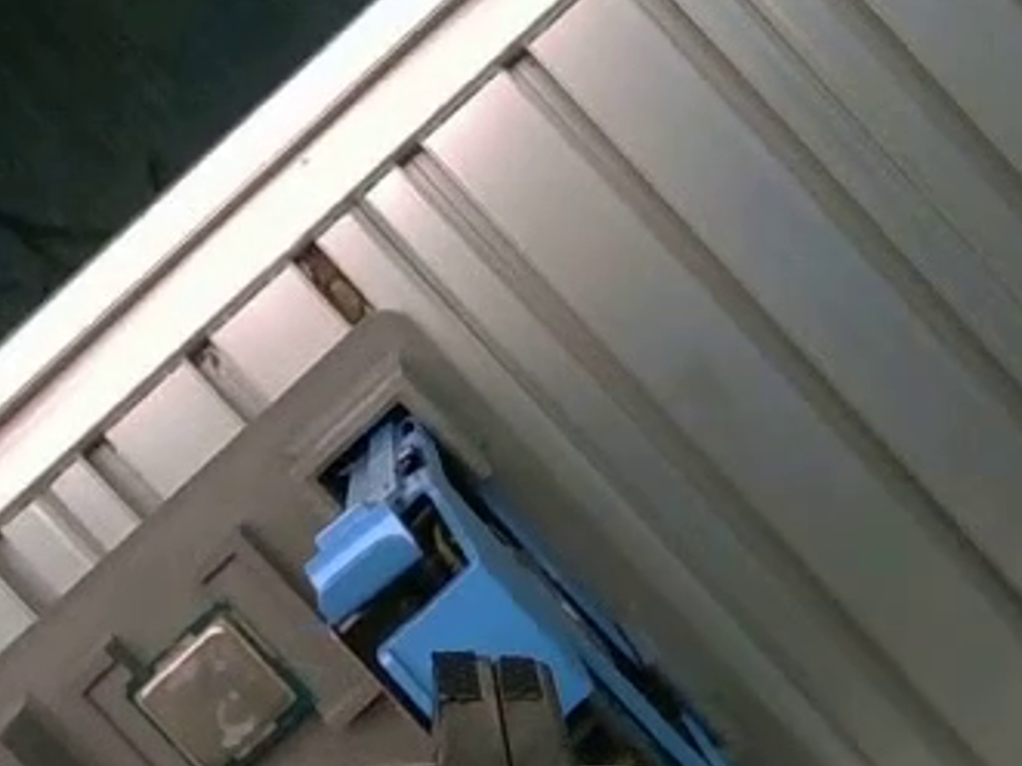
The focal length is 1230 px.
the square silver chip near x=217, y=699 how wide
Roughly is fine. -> About 4 cm.
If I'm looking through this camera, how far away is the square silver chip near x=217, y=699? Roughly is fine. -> About 32 cm.
